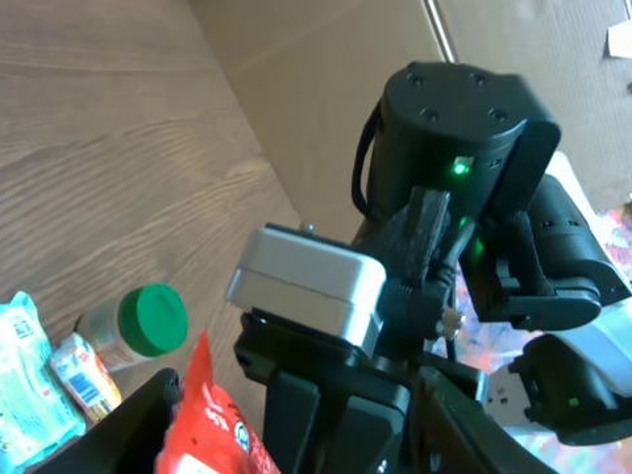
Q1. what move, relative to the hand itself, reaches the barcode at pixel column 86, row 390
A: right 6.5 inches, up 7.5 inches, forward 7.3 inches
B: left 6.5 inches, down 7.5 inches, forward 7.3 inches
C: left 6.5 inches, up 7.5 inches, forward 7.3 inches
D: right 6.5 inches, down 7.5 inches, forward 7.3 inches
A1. B

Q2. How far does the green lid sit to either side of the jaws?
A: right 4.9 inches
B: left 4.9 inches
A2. B

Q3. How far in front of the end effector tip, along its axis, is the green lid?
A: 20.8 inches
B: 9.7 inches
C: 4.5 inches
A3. B

